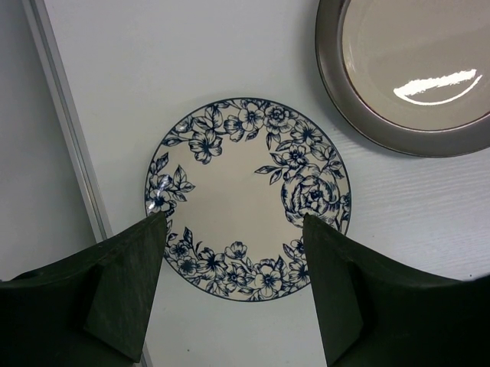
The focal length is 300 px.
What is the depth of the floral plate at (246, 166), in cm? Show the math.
Real size ≈ 21.5 cm
Opposite edges: (187, 279), (303, 116)
Apparent size = √((303 − 187)² + (279 − 116)²) = 200 px
Distance = focal length × real size ÷ apparent size = 300 × 21.5 ÷ 200 = 32.2 cm
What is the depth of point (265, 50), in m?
0.311
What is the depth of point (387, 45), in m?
0.293
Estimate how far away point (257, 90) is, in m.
0.317
